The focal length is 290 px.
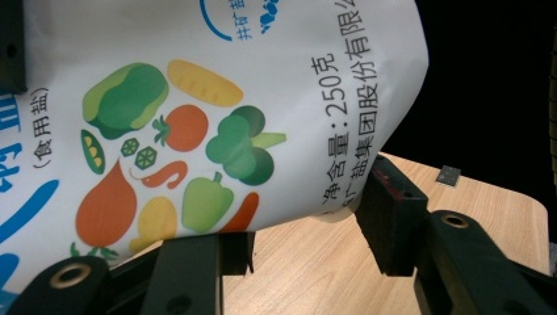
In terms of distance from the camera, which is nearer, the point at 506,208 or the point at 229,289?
the point at 229,289

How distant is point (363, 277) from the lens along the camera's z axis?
8.65 inches

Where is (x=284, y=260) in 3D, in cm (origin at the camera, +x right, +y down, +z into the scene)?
(0.5, 8.5, 23.5)

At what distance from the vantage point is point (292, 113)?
6.4cm

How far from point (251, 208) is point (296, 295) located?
6.60 inches

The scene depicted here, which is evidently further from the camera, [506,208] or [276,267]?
[506,208]

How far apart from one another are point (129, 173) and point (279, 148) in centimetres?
3.3

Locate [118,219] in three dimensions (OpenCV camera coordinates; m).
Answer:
(-0.035, 0.014, 0.062)

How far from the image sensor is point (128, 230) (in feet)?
0.206

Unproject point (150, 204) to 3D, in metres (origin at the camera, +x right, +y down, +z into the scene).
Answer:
(-0.028, 0.010, 0.063)

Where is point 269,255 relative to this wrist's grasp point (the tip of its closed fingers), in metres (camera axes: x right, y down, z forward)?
(-0.017, 0.075, 0.126)

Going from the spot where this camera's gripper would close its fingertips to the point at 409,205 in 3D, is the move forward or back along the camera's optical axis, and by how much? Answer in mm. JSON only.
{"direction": "back", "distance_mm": 44}

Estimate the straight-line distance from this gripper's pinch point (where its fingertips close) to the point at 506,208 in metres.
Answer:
0.292

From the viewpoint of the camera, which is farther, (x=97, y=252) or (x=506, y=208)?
(x=506, y=208)

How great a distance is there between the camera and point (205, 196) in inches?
2.47

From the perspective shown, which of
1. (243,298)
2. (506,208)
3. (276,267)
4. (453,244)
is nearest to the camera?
(453,244)

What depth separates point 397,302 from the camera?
20.2 centimetres

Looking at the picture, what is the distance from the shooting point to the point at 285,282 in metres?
0.216

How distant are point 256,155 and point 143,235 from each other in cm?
3.1

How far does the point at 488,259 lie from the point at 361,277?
18.0 centimetres

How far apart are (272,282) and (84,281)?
181 mm

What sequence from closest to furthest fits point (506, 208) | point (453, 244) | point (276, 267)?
point (453, 244) < point (276, 267) < point (506, 208)

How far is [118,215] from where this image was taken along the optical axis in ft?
0.205

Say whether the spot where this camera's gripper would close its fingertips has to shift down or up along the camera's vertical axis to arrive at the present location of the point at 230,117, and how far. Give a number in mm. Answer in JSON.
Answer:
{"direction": "up", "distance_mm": 16}

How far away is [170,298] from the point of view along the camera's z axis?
0.155 feet

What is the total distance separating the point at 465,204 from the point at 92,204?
1.110ft

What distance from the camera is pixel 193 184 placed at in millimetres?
63
